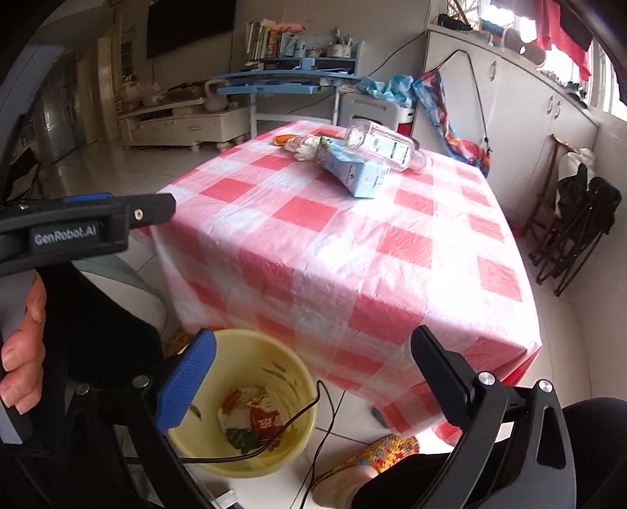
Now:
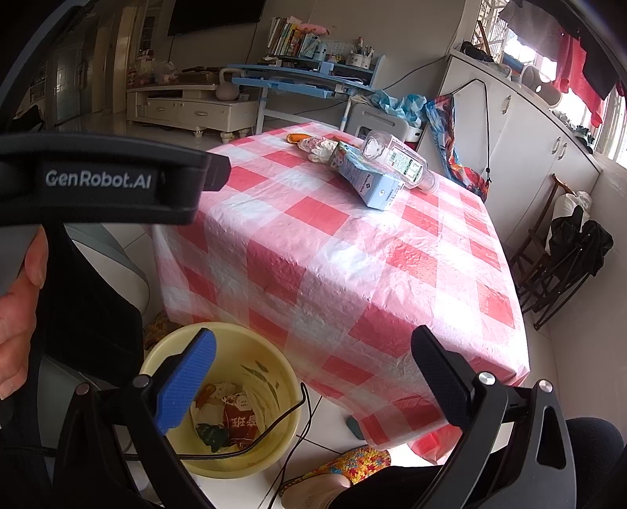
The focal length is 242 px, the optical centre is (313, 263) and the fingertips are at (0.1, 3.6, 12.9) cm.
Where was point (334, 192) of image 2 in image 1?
[322, 188]
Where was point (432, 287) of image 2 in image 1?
[427, 269]
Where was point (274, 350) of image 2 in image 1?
[285, 349]
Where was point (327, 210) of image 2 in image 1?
[315, 206]
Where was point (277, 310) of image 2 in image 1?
[279, 311]
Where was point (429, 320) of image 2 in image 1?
[424, 304]
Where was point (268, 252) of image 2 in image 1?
[257, 257]
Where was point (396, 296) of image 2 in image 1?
[386, 283]
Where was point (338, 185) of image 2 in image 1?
[326, 179]
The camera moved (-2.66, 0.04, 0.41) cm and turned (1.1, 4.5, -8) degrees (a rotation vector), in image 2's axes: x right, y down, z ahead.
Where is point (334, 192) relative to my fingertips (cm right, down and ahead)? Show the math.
Match in image 1: (322, 188)
Lens distortion: small
Without the rotation = (322, 188) rotated by (-1.1, -4.5, 8) degrees = (313, 194)
Shift in x = 313 − 334 = -21 px
Pixels from centre = 313 − 313 = 0 px
Depth = (focal length × move right − pixels from centre × move ahead) / shift = (242 × (-2.66) − 0 × 0.41) / (-21) = (-643.72 − 0) / (-21) = -643.72 / (-21) = 30.7 cm
Right of the camera ≈ 2.8 cm
Down from the camera ≈ -9.2 cm
Offset = (right, down, depth) − fingertips = (2.8, -9.2, 30.7) − (0.1, 3.6, 12.9) = (2.7, -12.8, 17.8) cm
Between the fingers? no
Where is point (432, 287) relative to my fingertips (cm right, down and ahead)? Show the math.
Match in image 1: (427, 269)
Lens distortion: too large to triangulate
Depth ≈ 21.0 cm
Right of the camera ≈ 11.4 cm
Down from the camera ≈ 2.3 cm
Offset = (right, down, depth) − fingertips = (11.4, 2.3, 21.0) − (0.1, 3.6, 12.9) = (11.3, -1.3, 8.1) cm
Between the fingers? no
